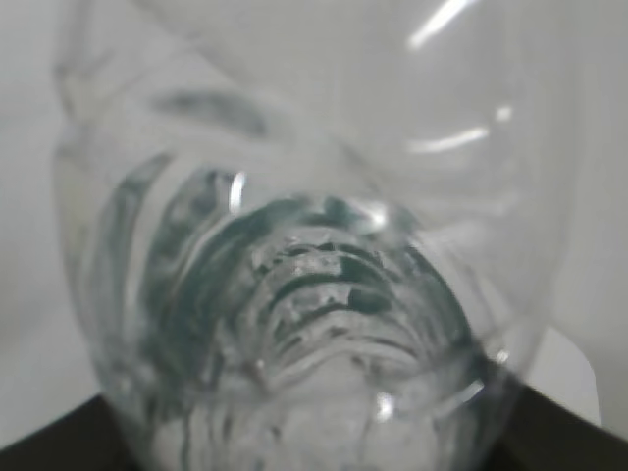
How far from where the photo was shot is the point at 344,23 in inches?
13.41

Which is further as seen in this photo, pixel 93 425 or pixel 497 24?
pixel 497 24

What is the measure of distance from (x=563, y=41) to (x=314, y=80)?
17.9 centimetres

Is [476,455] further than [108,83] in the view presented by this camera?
No

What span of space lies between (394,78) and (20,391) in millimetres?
298

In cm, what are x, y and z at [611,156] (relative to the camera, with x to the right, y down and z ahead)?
(22.8, -4.8, 37.5)

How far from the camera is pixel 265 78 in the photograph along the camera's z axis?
1.154 ft

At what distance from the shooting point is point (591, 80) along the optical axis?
353 mm

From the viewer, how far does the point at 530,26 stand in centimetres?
34.4

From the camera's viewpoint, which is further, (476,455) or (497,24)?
(497,24)

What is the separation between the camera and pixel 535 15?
0.339 m

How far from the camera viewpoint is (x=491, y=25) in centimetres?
34.5

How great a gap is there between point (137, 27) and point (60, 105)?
0.078 m

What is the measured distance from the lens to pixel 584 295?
0.448 metres

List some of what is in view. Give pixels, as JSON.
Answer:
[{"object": "ribbed clear bottle", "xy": [314, 293]}]

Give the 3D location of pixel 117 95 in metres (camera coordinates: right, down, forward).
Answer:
(-0.138, -0.086, 0.338)

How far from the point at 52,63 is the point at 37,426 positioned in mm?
256

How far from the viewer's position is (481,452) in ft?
0.232
